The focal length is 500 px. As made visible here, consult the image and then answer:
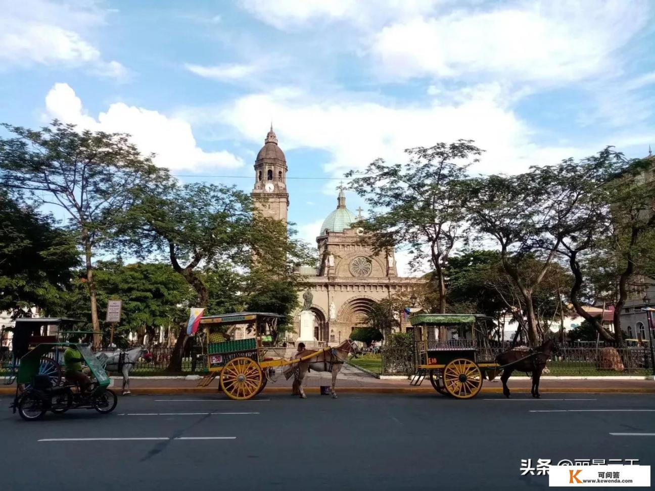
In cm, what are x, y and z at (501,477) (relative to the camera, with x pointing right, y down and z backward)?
(196, 261, -563)

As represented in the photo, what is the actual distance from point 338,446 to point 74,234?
14842 millimetres

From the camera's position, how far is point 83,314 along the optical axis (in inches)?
1335

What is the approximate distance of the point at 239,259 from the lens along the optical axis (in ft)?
67.2

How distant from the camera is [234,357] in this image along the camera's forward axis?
13086 mm

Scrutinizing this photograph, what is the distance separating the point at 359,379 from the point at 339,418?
359 inches

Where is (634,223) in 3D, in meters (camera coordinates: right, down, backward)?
(12.94, -0.95, -21.05)

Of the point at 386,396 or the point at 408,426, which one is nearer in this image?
the point at 408,426

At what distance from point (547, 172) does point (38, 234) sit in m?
20.9

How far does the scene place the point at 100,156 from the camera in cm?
1833

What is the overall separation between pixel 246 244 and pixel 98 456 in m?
14.2

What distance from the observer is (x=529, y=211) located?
64.7ft

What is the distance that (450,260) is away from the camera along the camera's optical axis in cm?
3966

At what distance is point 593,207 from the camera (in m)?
19.5

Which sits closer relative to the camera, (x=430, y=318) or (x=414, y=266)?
(x=430, y=318)

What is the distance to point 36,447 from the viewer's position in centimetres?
704

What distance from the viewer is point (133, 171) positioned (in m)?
18.9

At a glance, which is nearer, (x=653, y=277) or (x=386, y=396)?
(x=386, y=396)

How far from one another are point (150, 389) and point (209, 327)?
260cm

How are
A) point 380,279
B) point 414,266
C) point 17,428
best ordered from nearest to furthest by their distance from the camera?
point 17,428
point 414,266
point 380,279

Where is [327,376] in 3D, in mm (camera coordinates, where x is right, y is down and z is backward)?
(-10, 4987, -18984)

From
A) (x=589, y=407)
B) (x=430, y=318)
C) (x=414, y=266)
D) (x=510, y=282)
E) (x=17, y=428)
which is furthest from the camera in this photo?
(x=510, y=282)

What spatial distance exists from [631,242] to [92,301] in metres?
22.5
